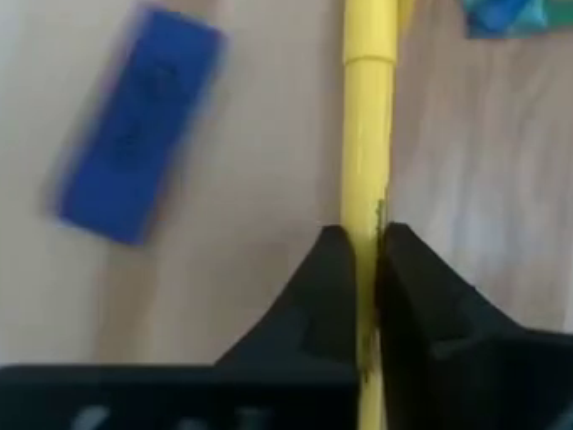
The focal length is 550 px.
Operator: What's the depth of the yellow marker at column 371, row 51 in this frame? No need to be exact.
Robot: Around 11 centimeters.
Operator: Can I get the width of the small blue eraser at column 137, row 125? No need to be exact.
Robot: Something like 2 centimeters.
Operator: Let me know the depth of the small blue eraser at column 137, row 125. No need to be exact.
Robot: That's 11 centimeters.
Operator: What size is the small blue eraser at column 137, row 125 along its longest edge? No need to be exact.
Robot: Probably 5 centimeters.
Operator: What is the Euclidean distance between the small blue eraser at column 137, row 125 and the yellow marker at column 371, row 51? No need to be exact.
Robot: Close to 5 centimeters.
